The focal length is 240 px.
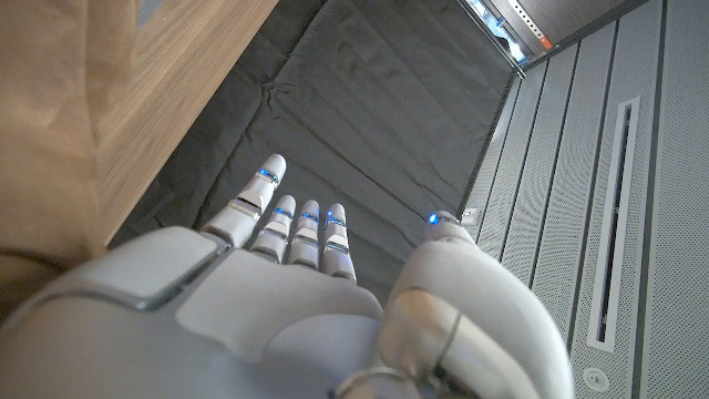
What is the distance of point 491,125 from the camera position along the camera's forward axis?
1044 mm

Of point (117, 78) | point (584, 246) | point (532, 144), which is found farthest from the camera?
point (532, 144)

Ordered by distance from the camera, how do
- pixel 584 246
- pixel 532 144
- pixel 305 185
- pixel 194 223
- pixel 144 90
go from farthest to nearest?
pixel 532 144 > pixel 584 246 > pixel 305 185 > pixel 194 223 > pixel 144 90

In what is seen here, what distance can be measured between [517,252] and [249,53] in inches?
68.76

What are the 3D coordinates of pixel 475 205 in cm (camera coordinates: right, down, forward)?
(104.8, 0.1, 204.0)

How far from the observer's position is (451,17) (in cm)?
101.1

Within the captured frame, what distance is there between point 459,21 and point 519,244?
1.259 meters

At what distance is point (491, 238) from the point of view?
5.838ft

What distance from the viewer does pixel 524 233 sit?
157.7cm

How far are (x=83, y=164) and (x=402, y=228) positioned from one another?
2.684 feet

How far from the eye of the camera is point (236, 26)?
0.442 meters

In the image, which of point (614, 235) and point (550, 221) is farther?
point (550, 221)

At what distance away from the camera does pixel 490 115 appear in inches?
41.20

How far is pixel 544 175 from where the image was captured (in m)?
1.620

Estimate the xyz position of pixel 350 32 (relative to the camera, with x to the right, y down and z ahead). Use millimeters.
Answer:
(3, -514, 790)

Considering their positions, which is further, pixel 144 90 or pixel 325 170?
pixel 325 170

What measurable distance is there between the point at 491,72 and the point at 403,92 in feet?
1.607

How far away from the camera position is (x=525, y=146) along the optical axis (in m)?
1.855

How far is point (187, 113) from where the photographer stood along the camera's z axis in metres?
0.439

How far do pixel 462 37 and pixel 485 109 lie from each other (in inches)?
11.50

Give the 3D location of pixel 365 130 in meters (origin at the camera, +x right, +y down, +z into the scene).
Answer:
(0.050, -0.229, 0.808)

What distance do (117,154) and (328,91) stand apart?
1.799 ft

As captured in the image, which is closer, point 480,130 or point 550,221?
point 480,130
